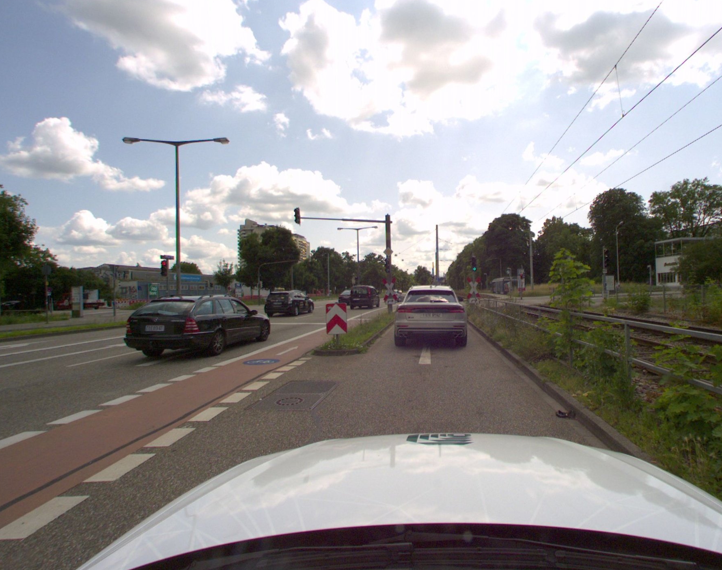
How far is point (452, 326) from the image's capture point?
9717 mm

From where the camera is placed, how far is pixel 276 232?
218 feet

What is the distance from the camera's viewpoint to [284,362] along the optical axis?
28.6ft

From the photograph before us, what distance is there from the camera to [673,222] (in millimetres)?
60793

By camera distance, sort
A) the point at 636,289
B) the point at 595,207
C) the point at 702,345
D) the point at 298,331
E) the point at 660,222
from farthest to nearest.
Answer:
the point at 595,207
the point at 660,222
the point at 636,289
the point at 298,331
the point at 702,345

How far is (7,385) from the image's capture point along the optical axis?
767cm

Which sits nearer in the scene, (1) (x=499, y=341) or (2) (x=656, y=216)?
(1) (x=499, y=341)

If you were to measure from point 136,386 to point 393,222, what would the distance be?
17.0 metres

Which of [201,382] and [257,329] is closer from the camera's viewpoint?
[201,382]

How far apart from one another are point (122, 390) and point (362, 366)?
3772 mm

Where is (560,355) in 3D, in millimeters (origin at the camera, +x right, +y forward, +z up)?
(3780, 6888, -1315)

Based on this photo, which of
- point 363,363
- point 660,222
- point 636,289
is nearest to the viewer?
point 363,363

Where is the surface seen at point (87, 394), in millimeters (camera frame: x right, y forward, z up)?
(-3930, 6709, -1604)

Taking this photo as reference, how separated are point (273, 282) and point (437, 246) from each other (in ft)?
83.0

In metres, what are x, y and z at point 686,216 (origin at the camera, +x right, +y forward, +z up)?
(53.76, 56.20, 11.32)

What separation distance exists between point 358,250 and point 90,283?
39.5 m

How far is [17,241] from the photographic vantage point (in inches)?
1103

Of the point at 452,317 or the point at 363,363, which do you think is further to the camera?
the point at 452,317

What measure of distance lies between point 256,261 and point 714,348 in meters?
61.9

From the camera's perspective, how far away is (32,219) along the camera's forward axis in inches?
1111

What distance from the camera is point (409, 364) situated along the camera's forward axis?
314 inches

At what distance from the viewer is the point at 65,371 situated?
28.7ft

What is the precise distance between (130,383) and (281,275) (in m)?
57.1
